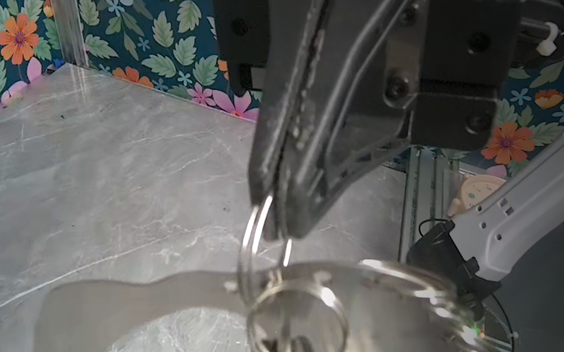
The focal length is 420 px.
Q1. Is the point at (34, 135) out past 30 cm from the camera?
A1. Yes

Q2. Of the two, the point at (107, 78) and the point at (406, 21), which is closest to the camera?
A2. The point at (406, 21)

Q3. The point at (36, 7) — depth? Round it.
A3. About 76 cm

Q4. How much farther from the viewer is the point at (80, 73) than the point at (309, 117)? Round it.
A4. About 73 cm

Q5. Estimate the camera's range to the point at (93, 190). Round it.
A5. About 64 cm

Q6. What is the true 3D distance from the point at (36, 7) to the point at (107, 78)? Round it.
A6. About 17 cm

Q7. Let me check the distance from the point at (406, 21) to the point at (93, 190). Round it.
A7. About 62 cm

